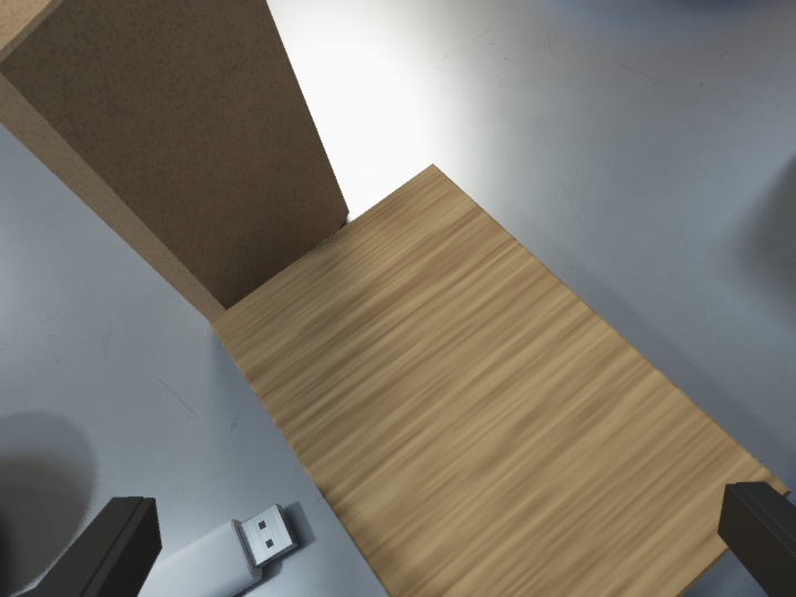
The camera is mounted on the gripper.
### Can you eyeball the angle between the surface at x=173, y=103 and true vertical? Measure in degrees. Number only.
0

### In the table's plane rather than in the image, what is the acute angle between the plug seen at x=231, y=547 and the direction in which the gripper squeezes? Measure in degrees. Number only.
28

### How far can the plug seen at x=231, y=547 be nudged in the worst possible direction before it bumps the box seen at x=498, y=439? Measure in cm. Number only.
1.5

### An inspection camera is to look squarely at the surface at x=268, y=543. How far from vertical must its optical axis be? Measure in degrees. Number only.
0

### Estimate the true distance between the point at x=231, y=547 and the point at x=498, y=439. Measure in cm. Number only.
7.8

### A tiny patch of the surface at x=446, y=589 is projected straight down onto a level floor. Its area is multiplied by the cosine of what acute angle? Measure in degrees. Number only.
0

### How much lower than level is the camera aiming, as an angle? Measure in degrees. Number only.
62

